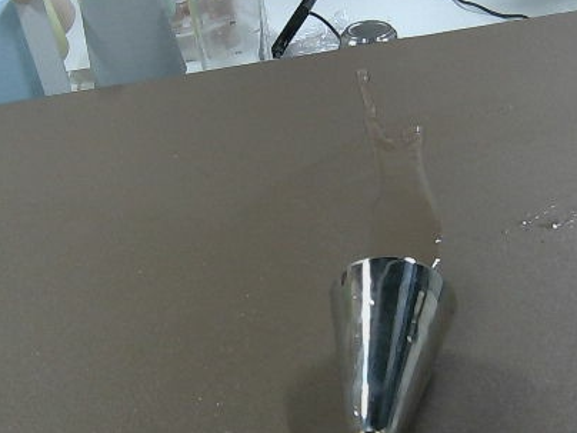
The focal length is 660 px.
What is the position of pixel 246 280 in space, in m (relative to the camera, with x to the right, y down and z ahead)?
(-0.019, 0.029, 0.302)

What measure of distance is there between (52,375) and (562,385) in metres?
0.196

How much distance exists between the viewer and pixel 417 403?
0.711 feet

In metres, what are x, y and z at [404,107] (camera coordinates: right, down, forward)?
(0.072, -0.067, 0.409)

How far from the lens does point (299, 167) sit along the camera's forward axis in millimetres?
370

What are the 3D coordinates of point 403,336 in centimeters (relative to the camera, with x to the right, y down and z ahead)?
(3.8, 3.9, 21.7)

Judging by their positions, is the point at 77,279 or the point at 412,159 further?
the point at 412,159

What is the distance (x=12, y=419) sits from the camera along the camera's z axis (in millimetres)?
256

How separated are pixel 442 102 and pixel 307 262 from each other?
0.538ft

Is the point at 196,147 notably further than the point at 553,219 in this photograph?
Yes

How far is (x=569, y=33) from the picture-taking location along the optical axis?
467 mm

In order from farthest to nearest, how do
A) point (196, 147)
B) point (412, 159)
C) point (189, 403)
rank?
1. point (196, 147)
2. point (412, 159)
3. point (189, 403)

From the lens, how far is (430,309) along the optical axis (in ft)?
0.738

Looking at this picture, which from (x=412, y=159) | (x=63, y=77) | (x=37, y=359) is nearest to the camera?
(x=37, y=359)

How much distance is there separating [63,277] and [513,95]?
0.281 meters

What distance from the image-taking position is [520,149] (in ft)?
1.179

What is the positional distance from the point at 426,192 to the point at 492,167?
0.135 feet

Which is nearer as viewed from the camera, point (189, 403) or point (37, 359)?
point (189, 403)

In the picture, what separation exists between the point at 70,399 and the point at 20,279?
0.086 meters

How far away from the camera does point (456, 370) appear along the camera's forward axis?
0.813 ft

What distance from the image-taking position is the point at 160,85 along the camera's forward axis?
0.472 metres

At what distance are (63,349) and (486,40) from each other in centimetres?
35.3

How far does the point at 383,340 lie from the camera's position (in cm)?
21.6
